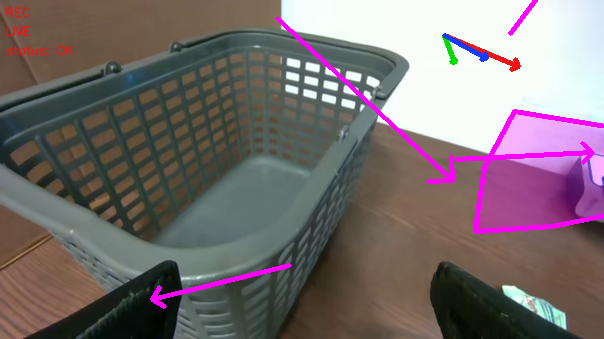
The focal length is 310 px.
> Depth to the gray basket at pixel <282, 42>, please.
Around 0.501 metres
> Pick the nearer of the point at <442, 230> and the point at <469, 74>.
The point at <442, 230>
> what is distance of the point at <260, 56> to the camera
Around 0.529 metres
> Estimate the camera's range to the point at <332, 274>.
Around 0.458 metres
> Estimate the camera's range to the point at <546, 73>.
Around 0.604 metres
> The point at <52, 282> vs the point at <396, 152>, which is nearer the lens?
The point at <52, 282>
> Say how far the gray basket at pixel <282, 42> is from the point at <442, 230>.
Around 0.422 metres
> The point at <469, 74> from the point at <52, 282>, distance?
Around 0.850 metres
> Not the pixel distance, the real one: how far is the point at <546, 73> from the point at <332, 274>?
Around 0.580 metres
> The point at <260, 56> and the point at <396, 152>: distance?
Around 0.388 metres
